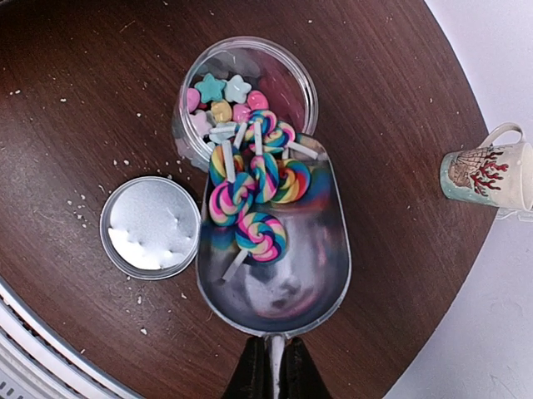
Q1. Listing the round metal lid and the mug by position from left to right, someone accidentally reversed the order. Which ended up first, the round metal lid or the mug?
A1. The mug.

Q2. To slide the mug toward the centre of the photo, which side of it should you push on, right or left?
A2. Right.

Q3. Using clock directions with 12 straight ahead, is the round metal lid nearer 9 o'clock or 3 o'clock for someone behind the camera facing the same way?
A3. 9 o'clock.

